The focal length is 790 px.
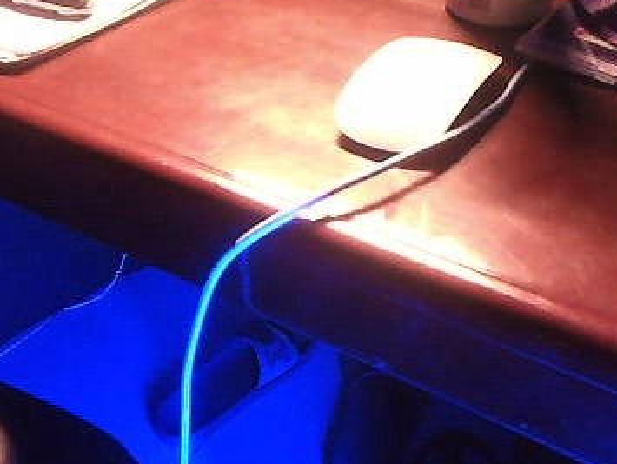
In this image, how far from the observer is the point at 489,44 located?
1.475 feet

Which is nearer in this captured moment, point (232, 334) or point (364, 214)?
point (364, 214)

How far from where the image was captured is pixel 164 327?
1.334 meters

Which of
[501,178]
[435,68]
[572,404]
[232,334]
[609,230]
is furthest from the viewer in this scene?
[232,334]

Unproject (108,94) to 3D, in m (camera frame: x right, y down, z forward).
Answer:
(-0.104, -0.071, 0.408)

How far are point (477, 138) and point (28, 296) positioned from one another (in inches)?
40.77

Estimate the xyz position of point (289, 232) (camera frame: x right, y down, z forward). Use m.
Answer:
(-0.008, 0.000, 0.327)

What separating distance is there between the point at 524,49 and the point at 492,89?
0.173 feet

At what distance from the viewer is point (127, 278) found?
4.679ft

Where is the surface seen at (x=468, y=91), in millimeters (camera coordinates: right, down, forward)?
(78, -68, 378)

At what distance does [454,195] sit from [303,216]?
6.6 centimetres

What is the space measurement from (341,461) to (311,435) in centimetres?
7.6

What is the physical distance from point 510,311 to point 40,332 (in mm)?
1167

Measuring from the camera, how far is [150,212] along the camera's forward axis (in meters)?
0.369

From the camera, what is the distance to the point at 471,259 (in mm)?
304

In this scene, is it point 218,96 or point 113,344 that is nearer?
point 218,96

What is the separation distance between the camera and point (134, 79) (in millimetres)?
420

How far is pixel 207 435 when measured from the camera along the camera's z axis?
1.187 metres

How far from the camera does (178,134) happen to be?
377mm

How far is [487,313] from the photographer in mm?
291

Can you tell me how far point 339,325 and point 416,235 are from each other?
5.3cm

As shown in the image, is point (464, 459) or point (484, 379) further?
point (464, 459)

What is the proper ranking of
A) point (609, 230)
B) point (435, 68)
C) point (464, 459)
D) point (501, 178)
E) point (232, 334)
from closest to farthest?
point (609, 230)
point (501, 178)
point (435, 68)
point (464, 459)
point (232, 334)
